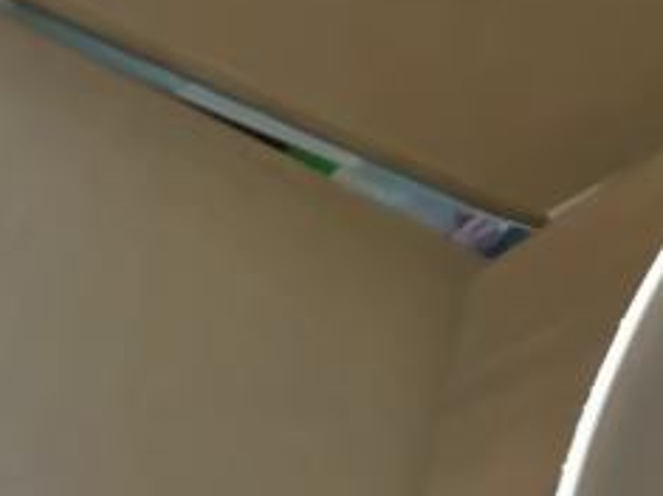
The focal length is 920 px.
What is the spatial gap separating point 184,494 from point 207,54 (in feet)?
1.138

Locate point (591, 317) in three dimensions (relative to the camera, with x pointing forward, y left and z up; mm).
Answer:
(654, -190, -50)

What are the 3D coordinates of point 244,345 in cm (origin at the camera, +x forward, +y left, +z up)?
(78.5, 6.9, -8.1)

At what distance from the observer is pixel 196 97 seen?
849mm

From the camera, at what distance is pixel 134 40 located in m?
0.802

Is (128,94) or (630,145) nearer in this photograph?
(630,145)

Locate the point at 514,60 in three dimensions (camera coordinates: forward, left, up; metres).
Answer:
(0.668, -0.134, 0.136)

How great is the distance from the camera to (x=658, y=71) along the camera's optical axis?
0.629m

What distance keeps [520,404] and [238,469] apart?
22.9 centimetres

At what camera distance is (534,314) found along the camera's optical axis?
0.741 m

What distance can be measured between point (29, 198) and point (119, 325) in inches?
4.63

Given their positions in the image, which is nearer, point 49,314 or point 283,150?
point 49,314

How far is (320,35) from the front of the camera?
0.716 m

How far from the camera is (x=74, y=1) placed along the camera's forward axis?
777mm

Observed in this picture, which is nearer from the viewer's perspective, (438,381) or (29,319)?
(29,319)

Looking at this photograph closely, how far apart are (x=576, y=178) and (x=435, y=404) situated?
24.0 centimetres

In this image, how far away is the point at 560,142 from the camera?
2.413 ft

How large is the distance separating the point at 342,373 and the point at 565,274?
0.706 feet

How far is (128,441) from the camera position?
2.372 ft

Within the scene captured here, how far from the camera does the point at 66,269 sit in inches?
29.82

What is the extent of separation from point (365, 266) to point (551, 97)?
0.250 m
